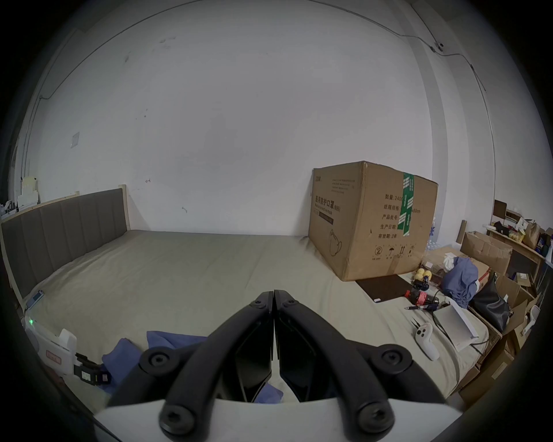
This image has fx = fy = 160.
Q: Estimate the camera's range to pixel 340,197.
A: 72.4 cm
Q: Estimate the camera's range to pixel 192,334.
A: 33.2 cm
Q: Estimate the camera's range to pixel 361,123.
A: 103.8 cm
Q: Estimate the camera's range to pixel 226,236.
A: 107.9 cm
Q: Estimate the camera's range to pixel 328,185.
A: 86.3 cm
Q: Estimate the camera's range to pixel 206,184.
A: 106.3 cm
